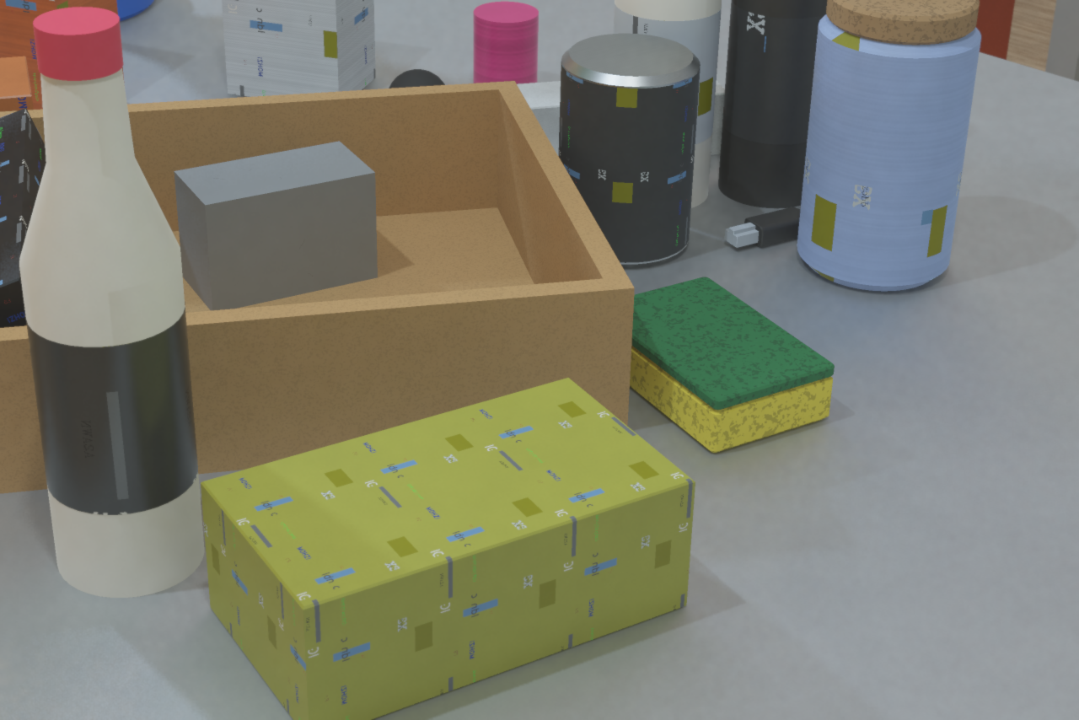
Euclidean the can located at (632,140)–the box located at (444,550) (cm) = 36.2
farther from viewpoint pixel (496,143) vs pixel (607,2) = pixel (607,2)
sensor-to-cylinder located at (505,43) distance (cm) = 120.5
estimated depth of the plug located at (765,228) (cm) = 104.7
